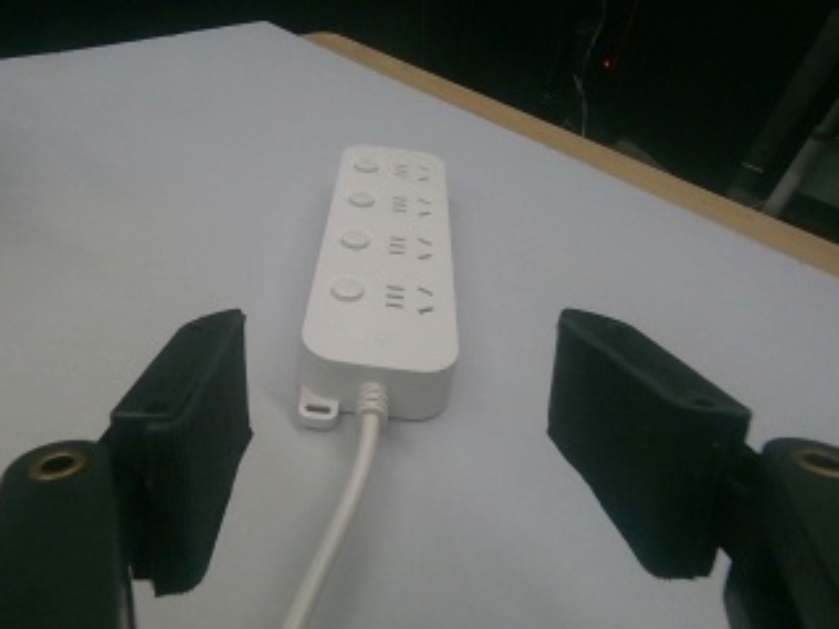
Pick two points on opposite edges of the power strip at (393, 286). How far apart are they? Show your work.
Physical span ≈ 6.6 cm
Opposite edges: (313, 286), (452, 286)
Span in pixels = 452 − 313 = 139 px
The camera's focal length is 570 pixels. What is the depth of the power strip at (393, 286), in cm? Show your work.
Distance from the camera = focal length × physical span ÷ span in pixels = 570 × 6.6 ÷ 139 = 27.1 cm
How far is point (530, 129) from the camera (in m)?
0.560
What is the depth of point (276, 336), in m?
0.281
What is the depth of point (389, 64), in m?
0.682
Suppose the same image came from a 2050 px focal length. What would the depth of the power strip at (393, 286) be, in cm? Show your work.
Distance from the camera = focal length × physical span ÷ span in pixels = 2050 × 6.6 ÷ 139 = 97.3 cm
